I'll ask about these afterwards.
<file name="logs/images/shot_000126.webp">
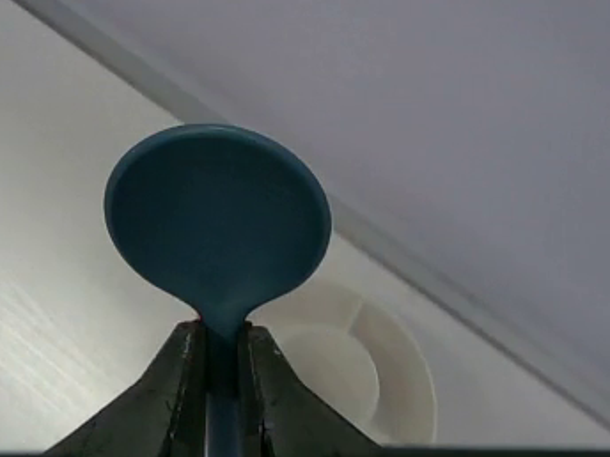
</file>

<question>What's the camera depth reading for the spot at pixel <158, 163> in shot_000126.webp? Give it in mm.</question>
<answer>124 millimetres.</answer>
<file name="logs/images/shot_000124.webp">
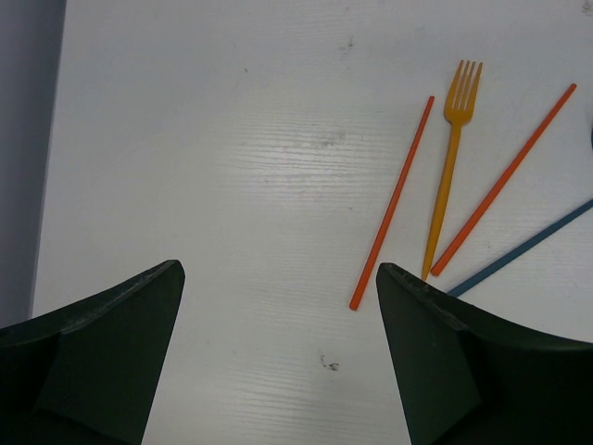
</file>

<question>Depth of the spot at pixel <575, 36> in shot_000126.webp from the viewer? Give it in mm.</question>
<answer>387 millimetres.</answer>
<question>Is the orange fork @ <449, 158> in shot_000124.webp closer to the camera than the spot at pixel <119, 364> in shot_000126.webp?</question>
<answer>Yep.</answer>
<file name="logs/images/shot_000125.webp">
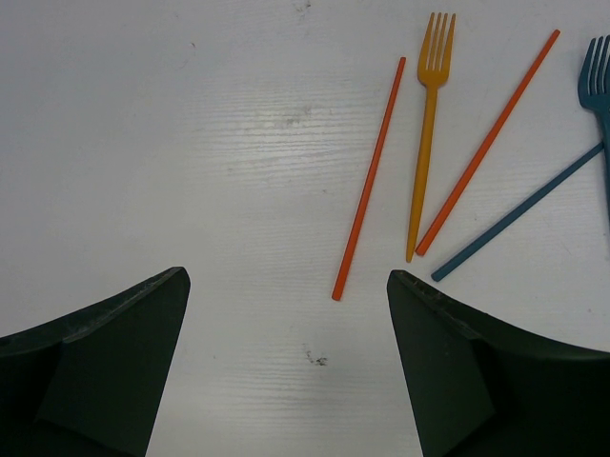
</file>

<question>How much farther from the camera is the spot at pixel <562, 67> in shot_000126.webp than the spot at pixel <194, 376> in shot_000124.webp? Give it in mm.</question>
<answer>94 millimetres.</answer>
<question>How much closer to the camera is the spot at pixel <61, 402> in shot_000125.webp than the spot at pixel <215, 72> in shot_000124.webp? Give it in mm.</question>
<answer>259 millimetres.</answer>
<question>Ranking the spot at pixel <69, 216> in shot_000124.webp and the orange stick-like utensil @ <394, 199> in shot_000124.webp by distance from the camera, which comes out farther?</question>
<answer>The spot at pixel <69, 216> in shot_000124.webp.</answer>
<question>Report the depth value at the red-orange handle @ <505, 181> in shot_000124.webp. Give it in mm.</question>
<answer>284 millimetres.</answer>
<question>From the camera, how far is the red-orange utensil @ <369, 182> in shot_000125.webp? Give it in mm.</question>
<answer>278 millimetres.</answer>
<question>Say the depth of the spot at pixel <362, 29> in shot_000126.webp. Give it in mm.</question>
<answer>462 millimetres.</answer>
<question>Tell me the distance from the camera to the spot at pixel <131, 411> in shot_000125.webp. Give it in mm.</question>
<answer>102 millimetres.</answer>
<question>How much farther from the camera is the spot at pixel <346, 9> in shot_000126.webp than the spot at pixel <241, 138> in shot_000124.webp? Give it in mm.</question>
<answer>136 millimetres.</answer>
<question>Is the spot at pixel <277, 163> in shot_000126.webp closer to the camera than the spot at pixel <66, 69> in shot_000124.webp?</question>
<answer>Yep.</answer>
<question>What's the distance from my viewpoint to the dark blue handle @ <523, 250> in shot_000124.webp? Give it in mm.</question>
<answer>278 millimetres.</answer>
